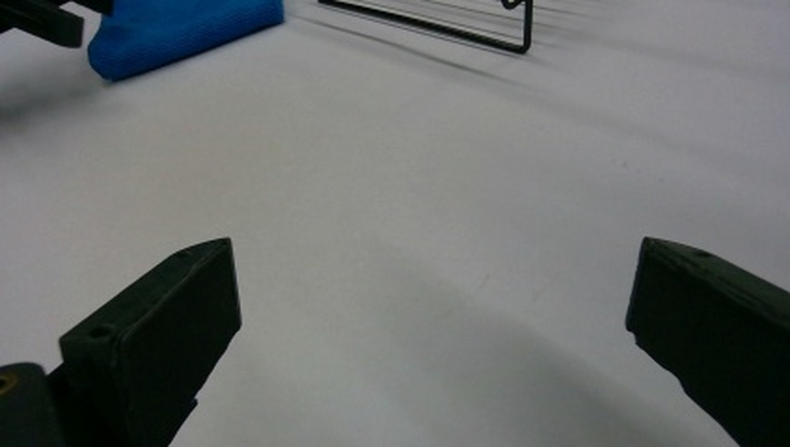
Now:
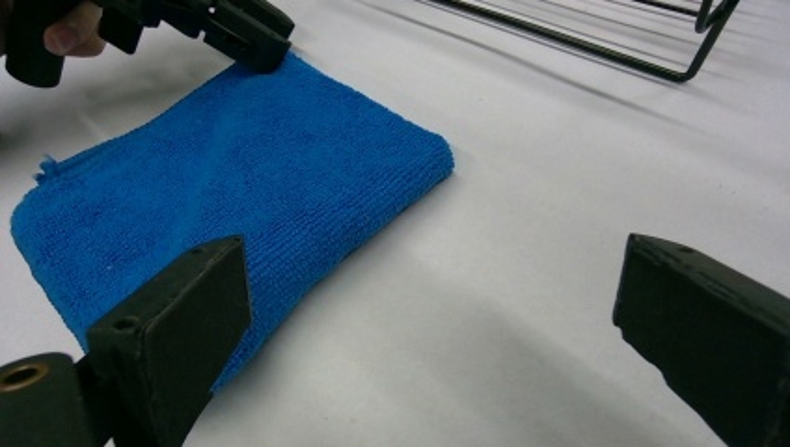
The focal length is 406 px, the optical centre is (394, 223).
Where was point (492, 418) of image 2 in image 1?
[326, 294]
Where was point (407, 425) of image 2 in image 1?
[265, 304]
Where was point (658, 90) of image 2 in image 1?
[503, 60]
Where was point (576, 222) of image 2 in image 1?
[419, 159]
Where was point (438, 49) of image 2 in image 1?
[345, 45]
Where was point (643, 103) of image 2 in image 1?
[492, 71]
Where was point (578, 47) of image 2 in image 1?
[452, 34]
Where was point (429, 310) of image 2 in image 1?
[297, 228]
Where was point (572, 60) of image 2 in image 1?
[446, 44]
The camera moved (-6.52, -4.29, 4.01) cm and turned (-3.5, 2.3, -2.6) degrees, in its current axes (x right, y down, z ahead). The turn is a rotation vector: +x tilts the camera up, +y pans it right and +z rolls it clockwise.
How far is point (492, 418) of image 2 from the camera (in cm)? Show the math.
Match in image 1: (326, 294)
Lens distortion: small
With the camera's turn undone = (326, 294) rotated by (3.5, -2.3, 2.6) degrees = (307, 266)
Disparity in x = 307 − 492 = -185 px
Pixels from centre = 307 − 394 = -87 px
Depth = (focal length × move right − pixels from centre × move ahead) ÷ disparity = (406 × (-6.52) − (-87) × 4.01) ÷ (-185) = (-2647.12 − (-348.87)) ÷ (-185) = -2298.25 ÷ (-185) = 12.4 cm
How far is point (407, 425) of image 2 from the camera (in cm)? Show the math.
Match in image 1: (265, 304)
Lens distortion: small
With the camera's turn undone = (265, 304) rotated by (3.5, -2.3, 2.6) degrees = (245, 273)
Disparity in x = 245 − 407 = -162 px
Pixels from centre = 245 − 394 = -149 px
Depth = (focal length × move right − pixels from centre × move ahead) ÷ disparity = (406 × (-6.52) − (-149) × 4.01) ÷ (-162) = (-2647.12 − (-597.49)) ÷ (-162) = -2049.63 ÷ (-162) = 12.7 cm
